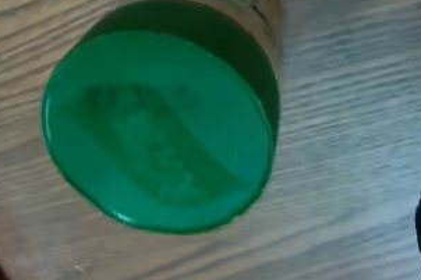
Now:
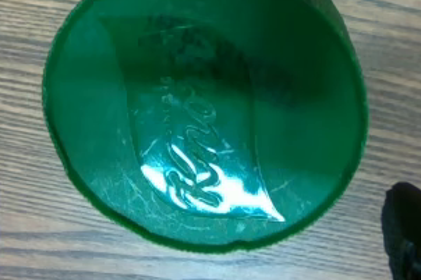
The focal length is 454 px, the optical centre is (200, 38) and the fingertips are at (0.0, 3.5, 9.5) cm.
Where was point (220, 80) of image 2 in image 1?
[148, 110]
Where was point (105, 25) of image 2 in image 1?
[64, 109]
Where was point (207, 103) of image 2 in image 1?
[152, 128]
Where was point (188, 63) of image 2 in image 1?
[124, 109]
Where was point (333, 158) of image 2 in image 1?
[251, 126]
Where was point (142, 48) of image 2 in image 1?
[92, 112]
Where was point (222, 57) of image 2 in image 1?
[139, 95]
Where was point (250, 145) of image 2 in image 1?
[195, 142]
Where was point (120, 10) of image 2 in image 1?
[66, 95]
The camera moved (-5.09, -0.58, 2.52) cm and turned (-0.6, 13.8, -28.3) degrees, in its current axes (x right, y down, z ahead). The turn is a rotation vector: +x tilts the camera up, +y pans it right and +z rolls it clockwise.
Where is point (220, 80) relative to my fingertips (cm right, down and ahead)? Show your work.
In image 1: (148, 110)
Lens distortion: small
With the camera's turn undone = (148, 110) rotated by (0.6, -13.8, 28.3) degrees = (7, 47)
Disparity in x = 7 - 220 = -213 px
Pixels from centre = 7 - 200 = -193 px
Depth = (focal length * move right - pixels from centre * move ahead) / disparity = (454 * (-5.09) - (-193) * 2.52) / (-213) = (-2310.86 - (-486.36)) / (-213) = -1824.5 / (-213) = 8.6 cm
Right of the camera = (x - centre x) * depth / focal length = (220 - 200) * 8.6 / 454 = 0.4 cm
Down from the camera = (y - centre y) * depth / focal length = (80 - 38) * 8.6 / 454 = 0.8 cm
Offset = (right, down, depth) - fingertips = (0.4, 0.8, 8.6) - (0.0, 3.5, 9.5) = (0.4, -2.7, -0.9) cm
Between the fingers? no
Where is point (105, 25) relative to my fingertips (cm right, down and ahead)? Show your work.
In image 1: (64, 109)
Lens distortion: small
With the camera's turn undone = (64, 109) rotated by (0.6, -13.8, 28.3) degrees = (-82, 2)
Disparity in x = -82 - 105 = -187 px
Pixels from centre = -82 - 200 = -282 px
Depth = (focal length * move right - pixels from centre * move ahead) / disparity = (454 * (-5.09) - (-282) * 2.52) / (-187) = (-2310.86 - (-710.64)) / (-187) = -1600.22 / (-187) = 8.6 cm
Right of the camera = (x - centre x) * depth / focal length = (105 - 200) * 8.6 / 454 = -1.8 cm
Down from the camera = (y - centre y) * depth / focal length = (25 - 38) * 8.6 / 454 = -0.2 cm
Offset = (right, down, depth) - fingertips = (-1.8, -0.2, 8.6) - (0.0, 3.5, 9.5) = (-1.8, -3.7, -0.9) cm
Between the fingers? no
